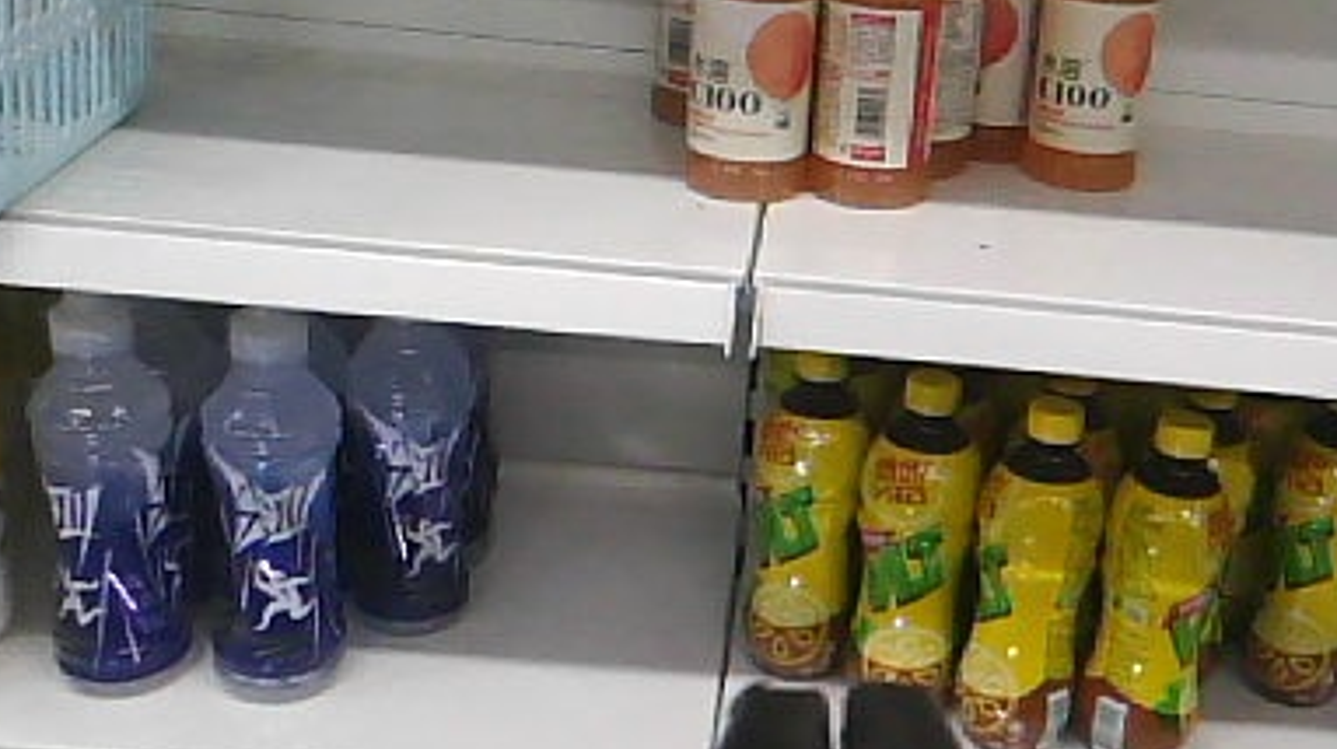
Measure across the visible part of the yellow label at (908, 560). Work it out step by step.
Actual span: about 5.4 cm
Edge pixels: (863, 555), (961, 568)
Apparent span = sqrt((961 - 863)^2 + (568 - 555)^2) = 99 px
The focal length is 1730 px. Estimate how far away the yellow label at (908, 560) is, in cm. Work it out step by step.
Distance = focal length * actual span / apparent span = 1730 * 5.4 / 99 = 94.4 cm
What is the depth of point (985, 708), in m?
0.954
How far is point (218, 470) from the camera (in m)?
0.908
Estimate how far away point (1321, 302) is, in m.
0.828
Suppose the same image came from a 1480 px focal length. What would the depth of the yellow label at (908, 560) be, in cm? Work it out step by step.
Distance = focal length * actual span / apparent span = 1480 * 5.4 / 99 = 80.7 cm
